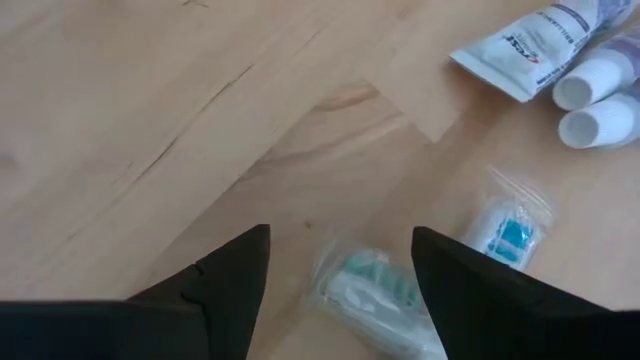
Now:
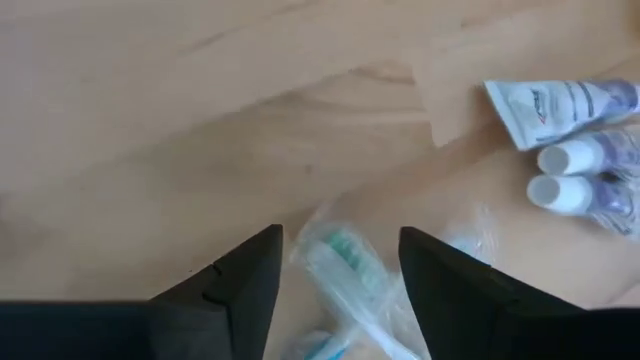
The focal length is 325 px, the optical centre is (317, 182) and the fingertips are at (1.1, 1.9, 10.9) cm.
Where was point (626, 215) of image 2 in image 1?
out of view
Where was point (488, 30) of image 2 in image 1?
[429, 8]
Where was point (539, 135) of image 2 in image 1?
[539, 77]
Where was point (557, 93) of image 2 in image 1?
[535, 27]
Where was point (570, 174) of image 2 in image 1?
[600, 98]
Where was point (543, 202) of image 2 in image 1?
[586, 141]
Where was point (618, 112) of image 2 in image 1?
[619, 9]
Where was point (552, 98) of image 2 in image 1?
[532, 34]
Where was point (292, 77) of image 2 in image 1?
[259, 142]
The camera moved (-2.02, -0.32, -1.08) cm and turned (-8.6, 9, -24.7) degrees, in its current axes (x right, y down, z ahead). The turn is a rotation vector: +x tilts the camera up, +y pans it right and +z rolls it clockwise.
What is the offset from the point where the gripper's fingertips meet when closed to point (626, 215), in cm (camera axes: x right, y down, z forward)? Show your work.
In image 1: out of view, so can't triangulate
Estimated depth ≈ 16.7 cm
Right of the camera ≈ 16.1 cm
Down from the camera ≈ 1.7 cm
Offset = (right, down, depth) - fingertips = (16.1, 1.7, 16.7) - (1.1, 1.9, 10.9) = (15.0, -0.2, 5.8) cm
Would closing now pinch that exact spot? no
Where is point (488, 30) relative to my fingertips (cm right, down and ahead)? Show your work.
In image 1: (429, 8)
Lens distortion: small
With the camera's turn undone = (429, 8) rotated by (8.6, -9, 24.7) degrees = (456, 10)
Disparity in x = 456 - 488 = -32 px
Pixels from centre = 456 - 317 = 139 px
Depth = (focal length · move right - pixels from centre · move ahead) / disparity = (325 · (-2.02) - 139 · (-1.08)) / (-32) = (-656.5 - (-150.12)) / (-32) = -506.38 / (-32) = 15.8 cm
Right of the camera = (x - centre x) · depth / focal length = (488 - 317) · 15.8 / 325 = 8.3 cm
Down from the camera = (y - centre y) · depth / focal length = (30 - 182) · 15.8 / 325 = -7.4 cm
Offset = (right, down, depth) - fingertips = (8.3, -7.4, 15.8) - (1.1, 1.9, 10.9) = (7.2, -9.3, 4.9) cm
Would closing now pinch that exact spot? no
